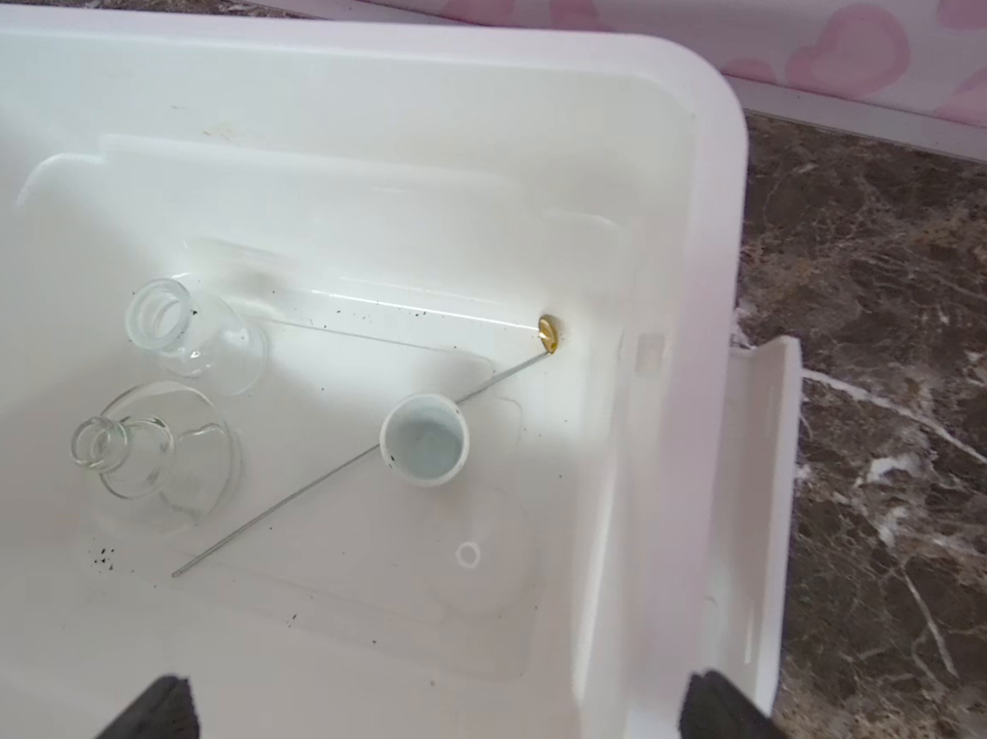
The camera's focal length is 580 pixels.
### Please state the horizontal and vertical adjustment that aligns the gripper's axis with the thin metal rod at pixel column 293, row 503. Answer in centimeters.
To line the gripper up with the thin metal rod at pixel column 293, row 503 in its own frame, it should move 7.6 cm left and 12.0 cm down.

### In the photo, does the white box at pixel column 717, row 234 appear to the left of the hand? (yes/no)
No.

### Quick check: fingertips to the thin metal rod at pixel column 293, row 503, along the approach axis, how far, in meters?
Roughly 0.202 m.

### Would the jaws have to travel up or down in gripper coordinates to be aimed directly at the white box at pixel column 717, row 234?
For pointing at the white box at pixel column 717, row 234, the required vertical shift in the tool frame is up.

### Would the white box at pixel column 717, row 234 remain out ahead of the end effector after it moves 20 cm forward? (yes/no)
No.

